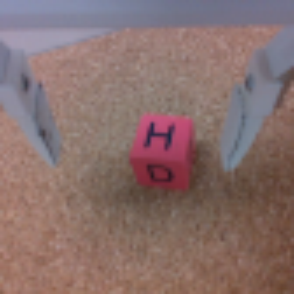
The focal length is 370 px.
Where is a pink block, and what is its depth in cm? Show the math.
Position in the image: (162, 152)
Endpoints: (162, 117), (162, 187)
Size in the image = 187 - 117 = 70 px
Actual size ≈ 4.6 cm
Distance = focal length · actual size / size in the image = 370 · 4.6 / 70 = 24.3 cm
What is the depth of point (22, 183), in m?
0.27
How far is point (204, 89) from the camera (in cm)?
29.8
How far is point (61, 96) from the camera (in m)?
0.32
